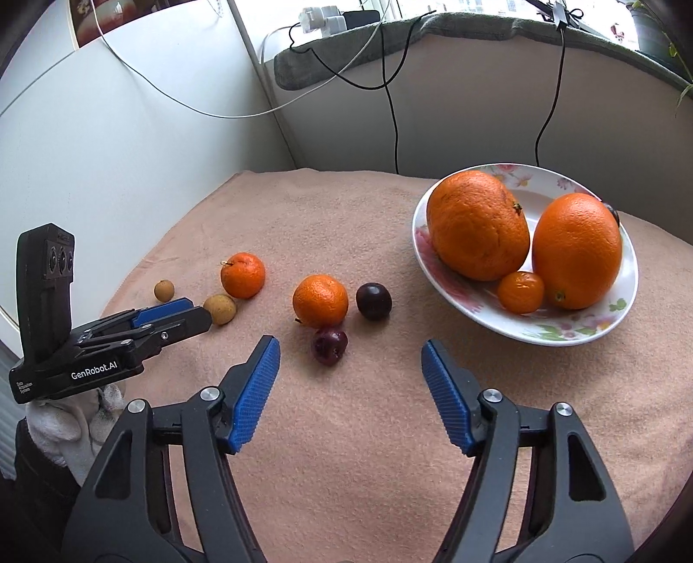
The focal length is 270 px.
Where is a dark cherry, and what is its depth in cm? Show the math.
Location: (329, 345)
Edges: (314, 337), (344, 353)
Size in the image = sqrt((344 - 314)^2 + (353 - 337)^2) = 34 px
Real size ≈ 2.1 cm
Depth = focal length * real size / size in the image = 270 * 2.1 / 34 = 16.7 cm
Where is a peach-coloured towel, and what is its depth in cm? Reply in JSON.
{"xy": [346, 433], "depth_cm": 12.9}
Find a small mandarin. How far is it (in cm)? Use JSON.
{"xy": [320, 300], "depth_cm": 16.3}
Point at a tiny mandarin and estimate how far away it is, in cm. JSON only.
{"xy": [519, 292], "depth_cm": 12.4}
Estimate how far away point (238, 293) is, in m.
0.214
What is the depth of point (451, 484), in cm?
9.3
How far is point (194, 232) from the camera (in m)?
0.347
